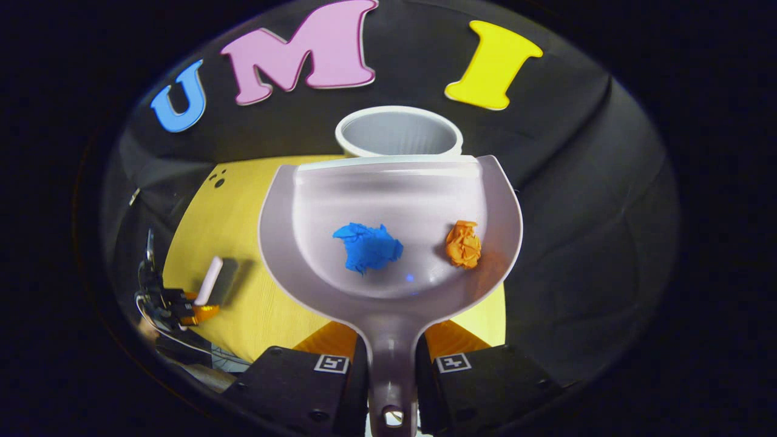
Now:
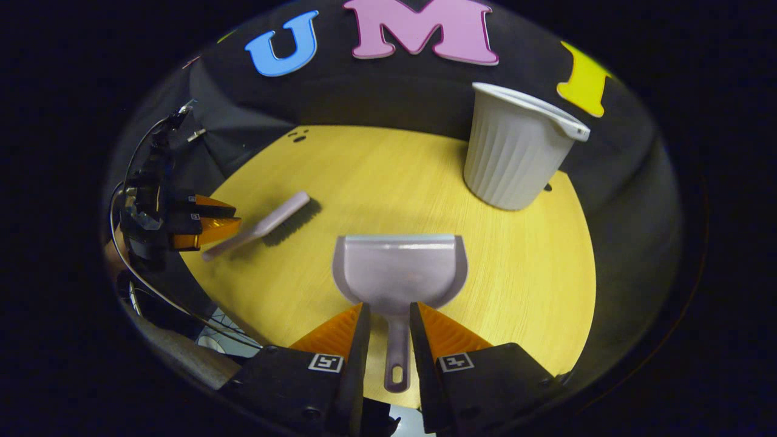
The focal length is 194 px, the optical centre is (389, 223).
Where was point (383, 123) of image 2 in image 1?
[288, 152]
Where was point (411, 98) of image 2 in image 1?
[304, 126]
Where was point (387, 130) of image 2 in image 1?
[294, 156]
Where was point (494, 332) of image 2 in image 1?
hidden
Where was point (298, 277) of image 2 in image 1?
[260, 322]
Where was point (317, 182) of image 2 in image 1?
[246, 229]
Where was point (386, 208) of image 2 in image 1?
hidden
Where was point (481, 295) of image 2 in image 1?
hidden
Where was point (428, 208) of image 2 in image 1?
hidden
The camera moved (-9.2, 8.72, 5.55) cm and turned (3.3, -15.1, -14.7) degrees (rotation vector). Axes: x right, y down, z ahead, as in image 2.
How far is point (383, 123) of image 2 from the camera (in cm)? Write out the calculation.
Same point in image 1: (288, 152)
Lens distortion: too large to triangulate
Depth by eye ≈ 58.4 cm
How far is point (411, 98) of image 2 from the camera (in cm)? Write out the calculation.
Same point in image 1: (304, 126)
Lens distortion: too large to triangulate
Depth by eye ≈ 44.2 cm
